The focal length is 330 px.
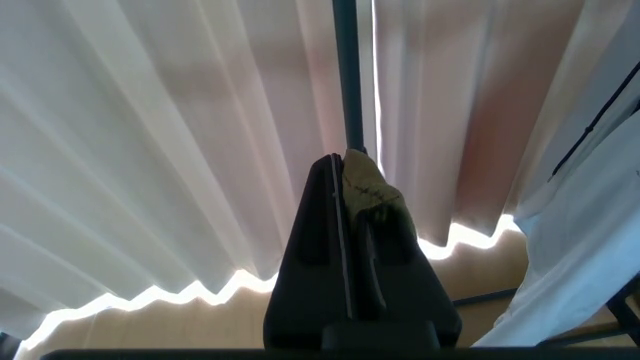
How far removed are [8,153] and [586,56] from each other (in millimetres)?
1082

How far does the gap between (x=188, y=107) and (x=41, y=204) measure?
1.389 ft

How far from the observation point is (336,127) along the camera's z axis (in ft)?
2.10

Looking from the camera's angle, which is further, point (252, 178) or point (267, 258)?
point (267, 258)

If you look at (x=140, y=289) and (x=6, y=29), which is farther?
(x=140, y=289)

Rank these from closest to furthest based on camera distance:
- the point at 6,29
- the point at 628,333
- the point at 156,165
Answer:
1. the point at 6,29
2. the point at 156,165
3. the point at 628,333

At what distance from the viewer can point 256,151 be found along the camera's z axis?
26.07 inches

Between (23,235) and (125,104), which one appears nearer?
(125,104)

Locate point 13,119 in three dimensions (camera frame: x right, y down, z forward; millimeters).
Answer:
(-504, -98, 525)

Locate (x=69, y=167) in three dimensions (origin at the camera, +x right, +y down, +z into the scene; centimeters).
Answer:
(-48.0, -2.2, 61.4)

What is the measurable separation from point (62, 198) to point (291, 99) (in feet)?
1.77

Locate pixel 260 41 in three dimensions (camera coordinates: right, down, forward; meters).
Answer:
(-0.089, -0.212, 0.497)

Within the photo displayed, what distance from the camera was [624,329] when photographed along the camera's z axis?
0.88m

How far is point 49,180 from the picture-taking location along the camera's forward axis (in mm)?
636

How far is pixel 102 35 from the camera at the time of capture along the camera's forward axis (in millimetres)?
457

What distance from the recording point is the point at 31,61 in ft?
1.54

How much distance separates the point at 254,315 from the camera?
1.09m

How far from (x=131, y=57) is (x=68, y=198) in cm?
38.9

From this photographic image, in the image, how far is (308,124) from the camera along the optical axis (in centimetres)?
62.8

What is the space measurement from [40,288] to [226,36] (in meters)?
0.99

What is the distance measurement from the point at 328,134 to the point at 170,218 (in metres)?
0.45

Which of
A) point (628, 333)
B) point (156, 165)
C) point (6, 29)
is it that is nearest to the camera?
point (6, 29)

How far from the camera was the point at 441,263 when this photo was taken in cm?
108.5
